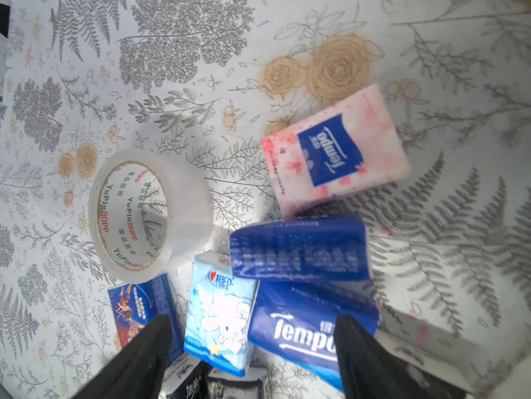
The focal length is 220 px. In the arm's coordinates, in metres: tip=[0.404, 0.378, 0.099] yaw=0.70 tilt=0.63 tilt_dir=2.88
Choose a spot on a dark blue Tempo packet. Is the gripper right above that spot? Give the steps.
Dark blue Tempo packet: at (295, 332)
Where the gripper would land: (285, 287)
Error right in the picture ≈ 0.007 m
Error up in the picture ≈ -0.026 m
Picture right, in the arm's axes = (cos(yaw), sin(yaw)) = (cos(0.70), sin(0.70)) = (0.765, 0.644)
Picture up, in the arm's axes = (-sin(yaw), cos(yaw)) = (-0.644, 0.765)
Move = error right · picture right + error up · picture up = 0.007 · (0.765, 0.644) + (-0.026) · (-0.644, 0.765) = (0.022, -0.015) m
Target = tip + move = (0.404, 0.378) + (0.022, -0.015) = (0.426, 0.363) m
Distance to move = √(0.022² + (-0.015)²) = 0.027 m
Lined up (within 0.02 m)? 0.027 ≥ 0.02, so no
